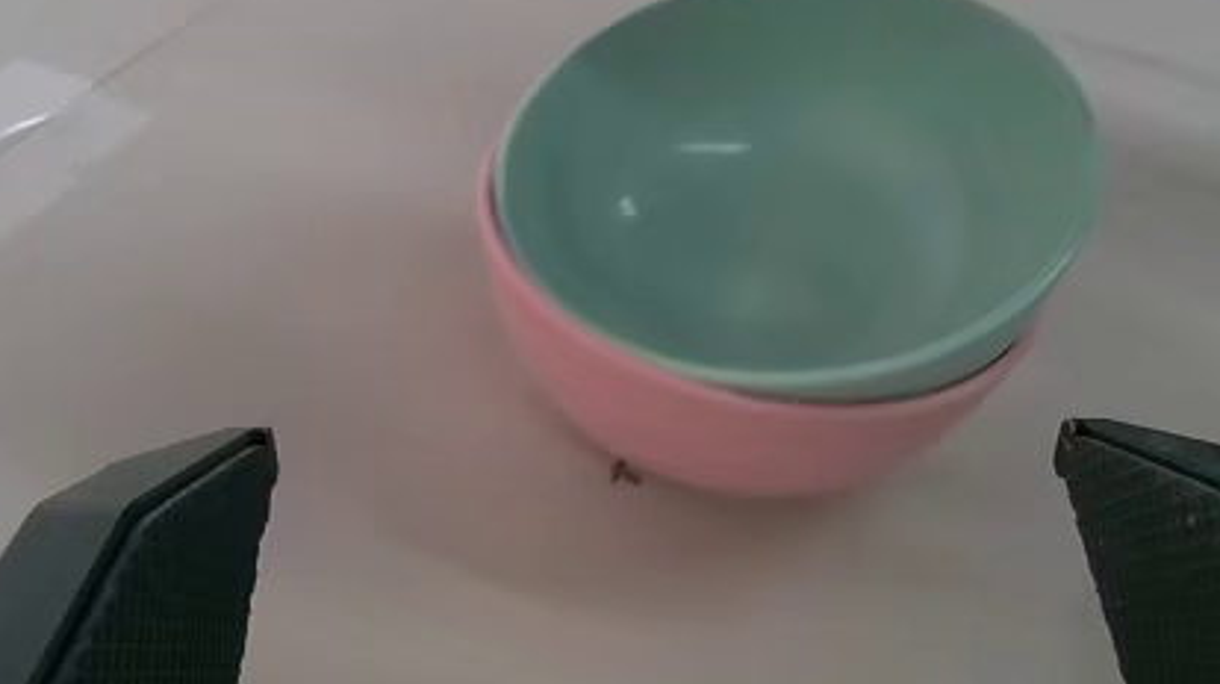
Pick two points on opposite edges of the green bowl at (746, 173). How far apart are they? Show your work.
Physical size ≈ 12.1 cm
Endpoints: (509, 140), (1092, 223)
Size in the image = √((1092 − 509)² + (223 − 140)²) = 589 px
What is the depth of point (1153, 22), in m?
0.508
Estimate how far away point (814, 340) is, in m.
0.286
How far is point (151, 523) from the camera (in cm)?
7.6
